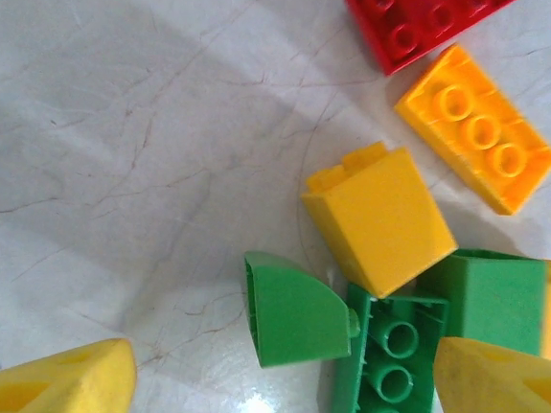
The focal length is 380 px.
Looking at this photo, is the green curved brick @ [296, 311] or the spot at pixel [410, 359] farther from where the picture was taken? the spot at pixel [410, 359]
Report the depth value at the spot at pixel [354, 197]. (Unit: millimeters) 116 millimeters
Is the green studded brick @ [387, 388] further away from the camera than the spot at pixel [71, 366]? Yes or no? yes
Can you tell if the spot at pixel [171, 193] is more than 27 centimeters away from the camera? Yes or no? no
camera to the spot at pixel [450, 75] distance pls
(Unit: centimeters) 14.3 centimeters
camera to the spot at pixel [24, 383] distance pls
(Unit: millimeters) 70 millimeters
